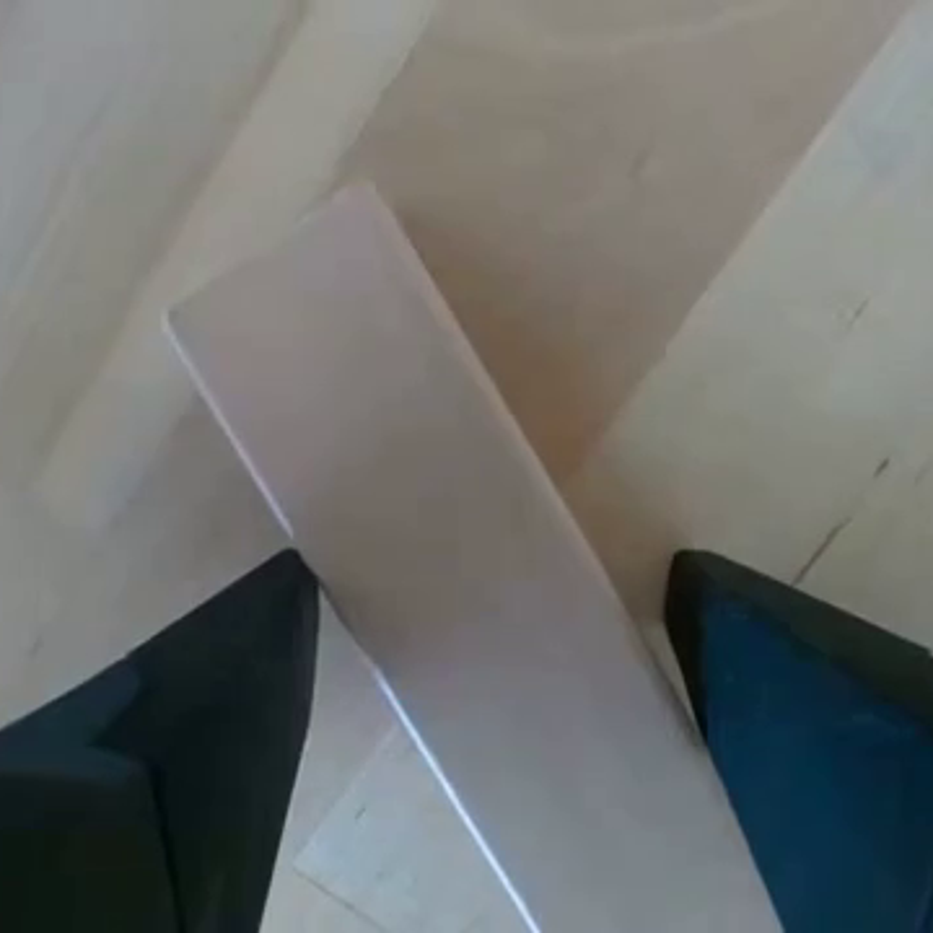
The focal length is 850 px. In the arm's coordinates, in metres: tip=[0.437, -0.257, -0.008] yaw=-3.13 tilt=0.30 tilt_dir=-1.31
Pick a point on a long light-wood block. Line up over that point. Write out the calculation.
Long light-wood block: at (431, 623)
Where the gripper would land: (497, 605)
Error right in the picture ≈ -0.008 m
Error up in the picture ≈ 0.000 m
Picture right, in the arm's axes = (cos(yaw), sin(yaw)) = (cos(-3.13), sin(-3.13)) = (-1.000, -0.012)
Picture up, in the arm's axes = (-sin(yaw), cos(yaw)) = (0.012, -1.000)
Move = error right × picture right + error up × picture up = -0.008 × (-1.000, -0.012) + 0.000 × (0.012, -1.000) = (0.008, 0.000) m
Target = tip + move = (0.437, -0.257) + (0.008, 0.000) = (0.445, -0.257) m
Distance to move = √(0.008² + 0.000²) = 0.008 m
Lined up before the move (within 0.02 m)? 0.008 < 0.02, so yes
